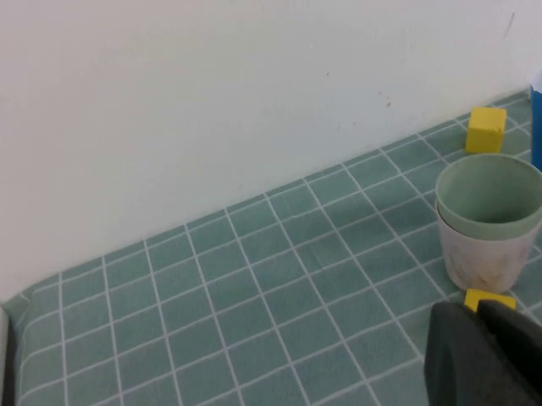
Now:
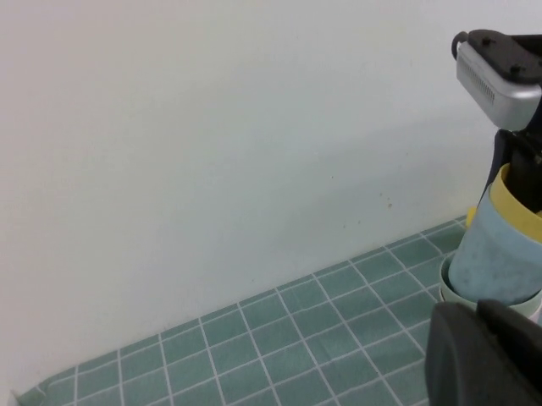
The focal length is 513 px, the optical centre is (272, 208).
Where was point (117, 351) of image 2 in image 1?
[101, 257]
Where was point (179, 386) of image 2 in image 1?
[166, 293]
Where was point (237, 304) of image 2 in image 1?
[224, 210]
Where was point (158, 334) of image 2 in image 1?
[144, 240]
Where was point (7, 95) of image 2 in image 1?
out of view
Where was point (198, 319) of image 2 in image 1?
[184, 225]
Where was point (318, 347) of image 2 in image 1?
[308, 255]
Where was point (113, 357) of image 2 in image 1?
[97, 264]
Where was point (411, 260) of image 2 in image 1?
[407, 164]
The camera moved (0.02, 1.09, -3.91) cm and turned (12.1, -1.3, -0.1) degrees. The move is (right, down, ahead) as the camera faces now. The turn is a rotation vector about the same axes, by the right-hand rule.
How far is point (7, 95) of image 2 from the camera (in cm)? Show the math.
In image 1: out of view, so can't triangulate
Depth by eye ≈ 45.9 cm
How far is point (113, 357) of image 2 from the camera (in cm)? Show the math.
In image 1: (97, 264)
Lens distortion: small
Without the rotation = (97, 264) rotated by (-12.1, 1.3, 0.1) degrees = (102, 377)
Shift in y = 377 - 357 = 20 px
Pixels from centre = 377 - 208 = 169 px
Depth = (focal length * move down - pixels from centre * move ahead) / shift = (513 * 1.09 - 169 * (-3.91)) / 20 = (559.17 - (-660.79)) / 20 = 1219.96 / 20 = 61.0 cm
